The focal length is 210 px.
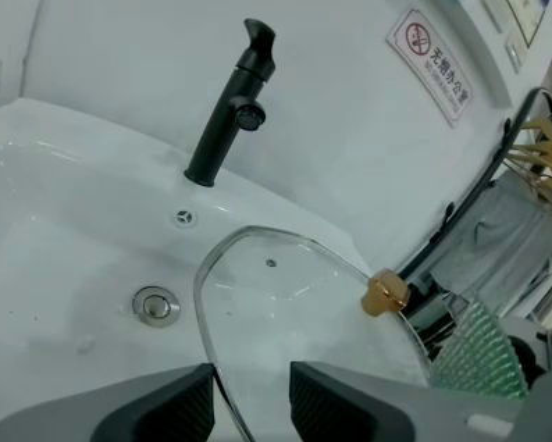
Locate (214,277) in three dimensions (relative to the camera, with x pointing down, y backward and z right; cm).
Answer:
(8.5, -30.3, -9.4)

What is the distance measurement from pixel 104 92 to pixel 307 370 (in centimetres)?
46.1

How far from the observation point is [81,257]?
0.210m

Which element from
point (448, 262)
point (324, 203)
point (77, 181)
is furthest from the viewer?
point (448, 262)

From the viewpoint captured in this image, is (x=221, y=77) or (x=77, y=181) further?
(x=221, y=77)

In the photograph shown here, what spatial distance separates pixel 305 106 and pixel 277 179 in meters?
0.145

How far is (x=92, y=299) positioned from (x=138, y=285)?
0.062 metres

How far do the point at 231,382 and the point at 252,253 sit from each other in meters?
0.182

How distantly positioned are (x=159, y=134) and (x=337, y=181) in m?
0.352

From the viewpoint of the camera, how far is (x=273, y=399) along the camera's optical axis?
0.702 feet

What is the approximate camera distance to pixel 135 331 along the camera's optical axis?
193 millimetres

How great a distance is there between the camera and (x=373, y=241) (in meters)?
0.547

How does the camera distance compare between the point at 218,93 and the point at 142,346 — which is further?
the point at 218,93

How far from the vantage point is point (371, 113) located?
0.391 m

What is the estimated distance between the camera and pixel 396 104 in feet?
1.273

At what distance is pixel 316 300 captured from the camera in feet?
1.135

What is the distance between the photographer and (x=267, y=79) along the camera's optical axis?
0.248m

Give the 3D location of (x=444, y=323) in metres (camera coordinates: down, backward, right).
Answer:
(0.877, -1.571, 1.625)

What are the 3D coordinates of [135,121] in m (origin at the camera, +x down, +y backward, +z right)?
(-0.179, -0.304, -0.229)

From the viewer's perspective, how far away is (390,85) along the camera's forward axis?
0.368 m

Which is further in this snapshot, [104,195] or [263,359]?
[263,359]

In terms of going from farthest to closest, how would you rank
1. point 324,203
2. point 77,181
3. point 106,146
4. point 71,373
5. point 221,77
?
1. point 324,203
2. point 221,77
3. point 106,146
4. point 77,181
5. point 71,373

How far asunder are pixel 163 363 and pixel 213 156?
268 millimetres
